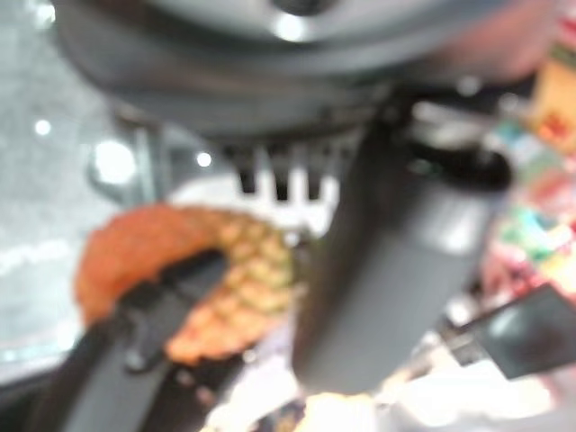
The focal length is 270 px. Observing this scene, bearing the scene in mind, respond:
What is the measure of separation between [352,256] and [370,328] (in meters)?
0.02

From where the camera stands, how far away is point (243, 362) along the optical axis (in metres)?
0.19

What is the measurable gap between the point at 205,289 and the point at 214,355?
0.06 m

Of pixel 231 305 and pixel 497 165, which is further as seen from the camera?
pixel 231 305

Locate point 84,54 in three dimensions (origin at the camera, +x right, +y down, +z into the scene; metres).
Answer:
(-0.038, -0.030, 0.047)

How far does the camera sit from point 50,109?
45.9 cm

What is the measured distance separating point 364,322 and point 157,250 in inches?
4.89

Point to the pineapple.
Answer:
[226, 278]

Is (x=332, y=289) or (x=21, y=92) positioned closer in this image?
(x=332, y=289)

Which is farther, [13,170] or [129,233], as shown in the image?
[13,170]

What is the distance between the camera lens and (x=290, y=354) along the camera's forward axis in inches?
3.73

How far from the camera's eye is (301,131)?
0.07 m

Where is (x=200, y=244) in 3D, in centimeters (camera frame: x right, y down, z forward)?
(-5.7, 1.0, 15.4)

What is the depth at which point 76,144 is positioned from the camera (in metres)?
0.52

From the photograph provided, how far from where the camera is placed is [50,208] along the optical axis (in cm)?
59.2

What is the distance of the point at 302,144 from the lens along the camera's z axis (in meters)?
0.08

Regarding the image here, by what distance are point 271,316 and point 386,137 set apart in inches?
5.55

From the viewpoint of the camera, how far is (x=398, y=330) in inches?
2.57
